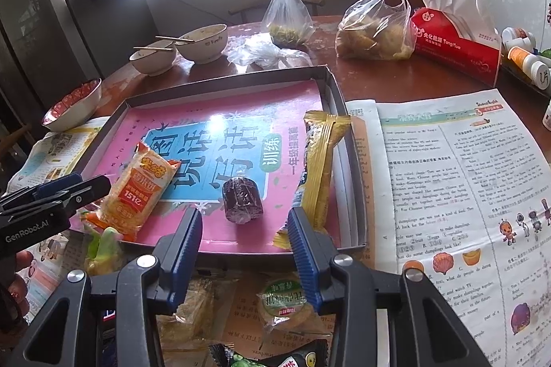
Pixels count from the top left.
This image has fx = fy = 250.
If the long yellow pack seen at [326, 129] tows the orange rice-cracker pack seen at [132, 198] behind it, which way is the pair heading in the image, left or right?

right

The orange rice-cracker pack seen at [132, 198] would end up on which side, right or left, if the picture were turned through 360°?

left

